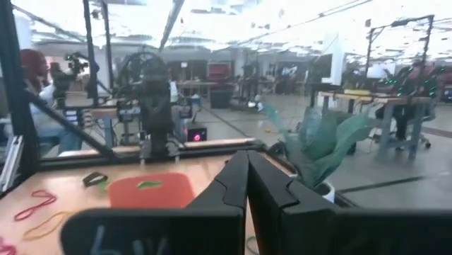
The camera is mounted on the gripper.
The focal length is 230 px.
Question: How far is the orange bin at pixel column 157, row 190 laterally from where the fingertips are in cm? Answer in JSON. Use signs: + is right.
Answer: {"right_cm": -14.5}

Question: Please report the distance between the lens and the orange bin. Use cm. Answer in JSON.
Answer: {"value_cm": 45.6}

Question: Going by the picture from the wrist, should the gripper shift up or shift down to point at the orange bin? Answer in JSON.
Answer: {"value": "down"}

